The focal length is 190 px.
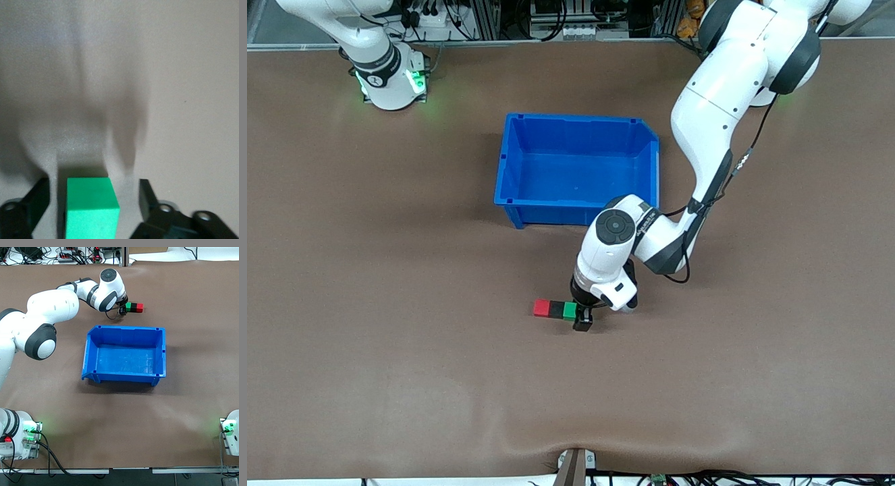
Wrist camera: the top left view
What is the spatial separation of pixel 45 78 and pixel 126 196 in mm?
123

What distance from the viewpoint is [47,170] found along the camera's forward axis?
0.145 m

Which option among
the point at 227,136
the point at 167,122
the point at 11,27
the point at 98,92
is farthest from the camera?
the point at 227,136

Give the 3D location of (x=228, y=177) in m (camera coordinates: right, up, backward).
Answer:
(0.111, -0.059, -0.203)

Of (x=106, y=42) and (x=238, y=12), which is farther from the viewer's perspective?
(x=238, y=12)

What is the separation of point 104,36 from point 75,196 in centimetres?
11.0

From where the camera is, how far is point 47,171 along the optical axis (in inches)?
5.71

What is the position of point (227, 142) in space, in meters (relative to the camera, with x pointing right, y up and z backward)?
(0.101, -0.022, -0.188)

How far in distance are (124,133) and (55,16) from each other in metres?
0.093

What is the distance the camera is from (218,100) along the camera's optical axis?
0.168 m

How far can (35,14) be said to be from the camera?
11.0cm

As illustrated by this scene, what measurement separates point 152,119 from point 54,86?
7.8 cm

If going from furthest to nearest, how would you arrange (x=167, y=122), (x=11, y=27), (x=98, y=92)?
(x=167, y=122) → (x=98, y=92) → (x=11, y=27)

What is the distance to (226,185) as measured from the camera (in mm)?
207

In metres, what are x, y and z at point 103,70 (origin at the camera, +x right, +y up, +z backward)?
(-0.011, 0.033, -0.131)

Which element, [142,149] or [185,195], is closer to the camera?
[142,149]

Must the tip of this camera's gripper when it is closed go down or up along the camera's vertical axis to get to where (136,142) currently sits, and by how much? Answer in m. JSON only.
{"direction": "up", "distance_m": 0.046}

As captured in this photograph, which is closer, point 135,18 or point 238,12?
point 135,18

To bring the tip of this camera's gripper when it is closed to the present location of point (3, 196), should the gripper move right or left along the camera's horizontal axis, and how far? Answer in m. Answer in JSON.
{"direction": "left", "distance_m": 0.067}

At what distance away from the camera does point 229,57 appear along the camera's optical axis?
0.518ft

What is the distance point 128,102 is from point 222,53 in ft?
0.273

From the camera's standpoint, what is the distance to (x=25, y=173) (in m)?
0.140

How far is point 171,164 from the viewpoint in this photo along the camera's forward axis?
177 mm

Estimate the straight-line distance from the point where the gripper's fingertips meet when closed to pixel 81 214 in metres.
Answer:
0.039

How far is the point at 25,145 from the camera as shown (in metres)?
0.133

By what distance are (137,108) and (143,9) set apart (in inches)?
2.62

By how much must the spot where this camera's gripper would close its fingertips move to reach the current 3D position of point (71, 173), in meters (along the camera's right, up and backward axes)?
(-0.016, 0.020, 0.011)
